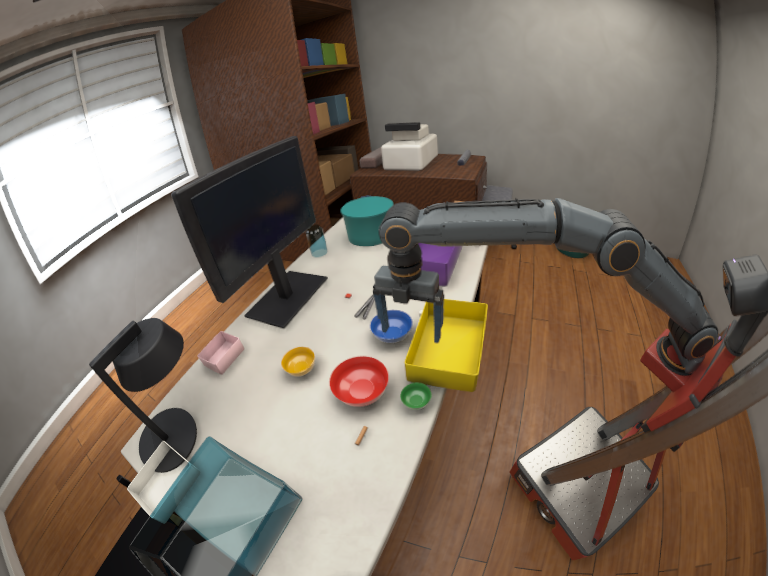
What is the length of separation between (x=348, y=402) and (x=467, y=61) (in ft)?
9.69

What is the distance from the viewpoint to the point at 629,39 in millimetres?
1530

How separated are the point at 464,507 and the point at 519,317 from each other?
4.570 feet

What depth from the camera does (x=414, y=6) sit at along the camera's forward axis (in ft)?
6.98

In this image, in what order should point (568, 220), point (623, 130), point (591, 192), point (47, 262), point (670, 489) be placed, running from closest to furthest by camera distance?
point (568, 220), point (670, 489), point (47, 262), point (623, 130), point (591, 192)

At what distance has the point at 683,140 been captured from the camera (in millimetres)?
1788

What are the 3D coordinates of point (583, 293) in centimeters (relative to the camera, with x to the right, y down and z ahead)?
(164.4, 4.5, 225.2)

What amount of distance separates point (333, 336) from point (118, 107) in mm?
2788

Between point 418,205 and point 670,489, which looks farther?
point 418,205

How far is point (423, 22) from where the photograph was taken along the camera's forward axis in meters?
2.21

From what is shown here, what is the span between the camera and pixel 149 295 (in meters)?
2.51

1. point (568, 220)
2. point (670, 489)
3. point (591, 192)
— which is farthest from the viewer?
point (591, 192)

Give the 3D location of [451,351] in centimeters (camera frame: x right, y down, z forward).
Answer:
(22.6, 21.3, 103.0)

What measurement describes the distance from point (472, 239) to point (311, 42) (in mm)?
2566

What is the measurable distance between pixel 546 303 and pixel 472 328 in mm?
1464

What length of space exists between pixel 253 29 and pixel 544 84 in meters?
2.51

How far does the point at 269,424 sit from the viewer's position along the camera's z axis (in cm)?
86.9

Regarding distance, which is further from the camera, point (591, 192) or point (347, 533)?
point (591, 192)

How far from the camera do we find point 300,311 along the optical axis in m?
1.30

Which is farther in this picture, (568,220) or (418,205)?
(418,205)

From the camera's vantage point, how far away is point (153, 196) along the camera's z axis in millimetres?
2313

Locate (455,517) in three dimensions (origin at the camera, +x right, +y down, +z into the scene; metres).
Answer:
(0.327, 1.050, 1.159)

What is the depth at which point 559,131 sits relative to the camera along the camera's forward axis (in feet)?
7.80
